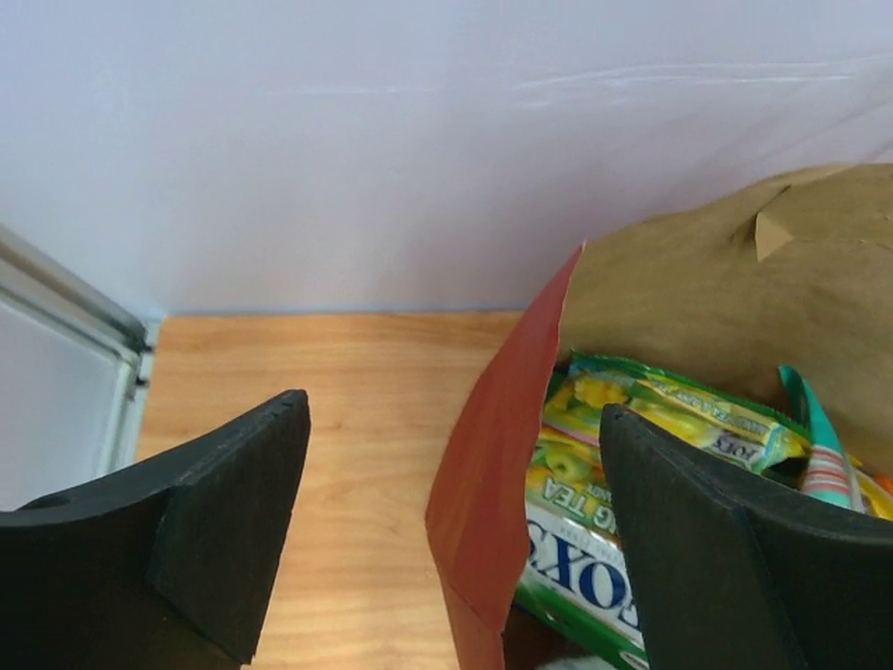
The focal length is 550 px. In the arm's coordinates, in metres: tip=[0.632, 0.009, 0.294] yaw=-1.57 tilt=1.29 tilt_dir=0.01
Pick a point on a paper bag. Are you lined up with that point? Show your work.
Paper bag: pixel (763, 278)
Where the gripper would land if lowered vertically: (466, 517)
Gap right in the image ≈ 0.137 m
Gap up in the image ≈ 0.085 m
Image right, in the arm's axes = (cos(yaw), sin(yaw)) = (cos(-1.57), sin(-1.57)) = (0.001, -1.000)
Image up, in the arm's axes = (-sin(yaw), cos(yaw)) = (1.000, 0.001)
Move = gap right · image right + gap up · image up = 0.137 · (0.001, -1.000) + 0.085 · (1.000, 0.001) = (0.085, -0.137) m
New position = tip + move = (0.632, 0.009) + (0.085, -0.137) = (0.717, -0.128) m
Length of the move = √(0.085² + (-0.137)²) = 0.161 m
Lined up (within 0.02 m)? 0.161 ≥ 0.02, so no
